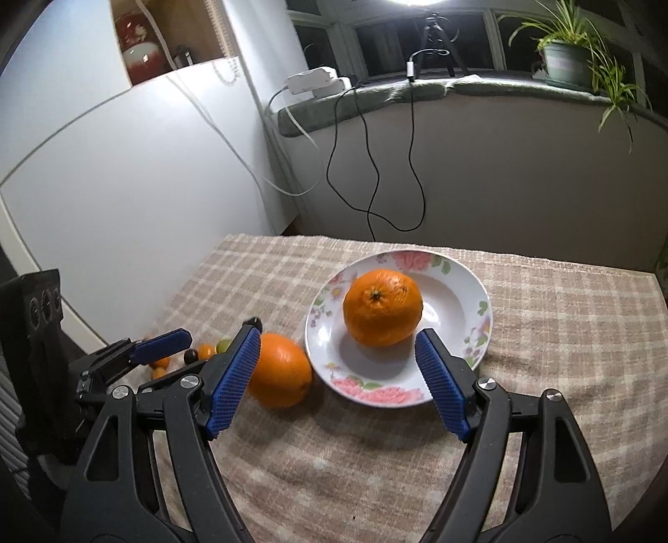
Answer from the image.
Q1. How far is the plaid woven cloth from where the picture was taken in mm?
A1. 161 mm

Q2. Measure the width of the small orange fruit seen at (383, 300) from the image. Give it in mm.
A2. 71 mm

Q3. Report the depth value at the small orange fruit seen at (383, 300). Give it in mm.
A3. 208 mm

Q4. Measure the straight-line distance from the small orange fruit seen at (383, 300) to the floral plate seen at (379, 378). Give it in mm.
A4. 70 mm

